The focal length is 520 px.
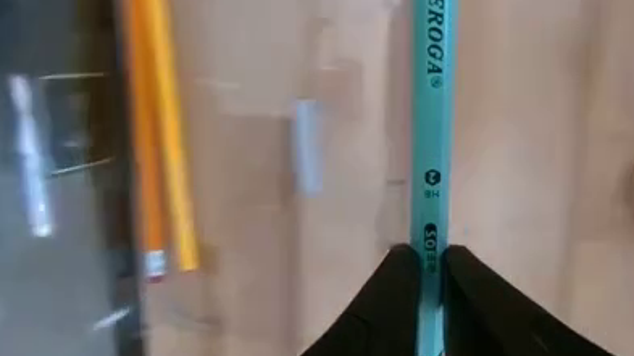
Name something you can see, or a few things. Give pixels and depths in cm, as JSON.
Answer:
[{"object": "teal pencil", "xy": [431, 82], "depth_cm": 9.4}]

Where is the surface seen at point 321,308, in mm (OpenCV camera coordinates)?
(3, 69, 276)

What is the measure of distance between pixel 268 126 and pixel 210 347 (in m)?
0.13

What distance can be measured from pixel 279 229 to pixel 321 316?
0.05 meters

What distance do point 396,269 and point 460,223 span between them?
6.30 inches

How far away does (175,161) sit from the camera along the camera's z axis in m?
0.28

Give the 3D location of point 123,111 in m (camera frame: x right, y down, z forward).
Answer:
(-0.098, -0.034, 0.283)

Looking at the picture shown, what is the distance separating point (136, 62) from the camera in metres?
0.27

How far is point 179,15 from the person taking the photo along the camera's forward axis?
0.26 m

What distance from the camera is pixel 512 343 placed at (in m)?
0.06

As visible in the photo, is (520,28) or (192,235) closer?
(520,28)

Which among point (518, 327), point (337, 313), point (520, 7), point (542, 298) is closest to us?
point (518, 327)

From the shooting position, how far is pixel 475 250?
0.24 m

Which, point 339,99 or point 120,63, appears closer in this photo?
point 339,99

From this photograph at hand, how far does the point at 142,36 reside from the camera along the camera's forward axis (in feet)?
0.88

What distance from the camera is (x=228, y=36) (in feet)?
0.84

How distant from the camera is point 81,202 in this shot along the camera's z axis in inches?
12.47

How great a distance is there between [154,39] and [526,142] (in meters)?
0.18
